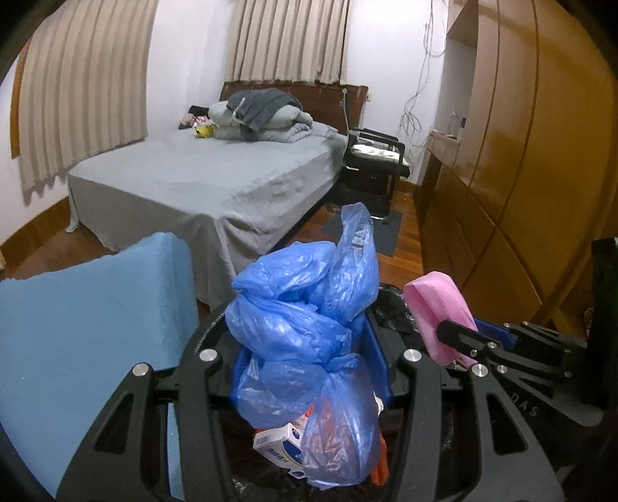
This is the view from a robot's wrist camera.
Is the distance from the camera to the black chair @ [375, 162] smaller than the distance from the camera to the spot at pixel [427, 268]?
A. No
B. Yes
A. No

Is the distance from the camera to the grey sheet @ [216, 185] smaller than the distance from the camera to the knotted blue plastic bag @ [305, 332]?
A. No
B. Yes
A. No

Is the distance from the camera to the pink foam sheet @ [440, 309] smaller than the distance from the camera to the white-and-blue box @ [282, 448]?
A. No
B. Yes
B. Yes

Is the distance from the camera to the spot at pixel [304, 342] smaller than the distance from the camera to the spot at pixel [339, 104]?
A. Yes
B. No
A. Yes

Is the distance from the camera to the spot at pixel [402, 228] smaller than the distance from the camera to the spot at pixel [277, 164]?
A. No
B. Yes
A. No

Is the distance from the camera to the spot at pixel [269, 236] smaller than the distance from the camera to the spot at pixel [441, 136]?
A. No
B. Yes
B. Yes

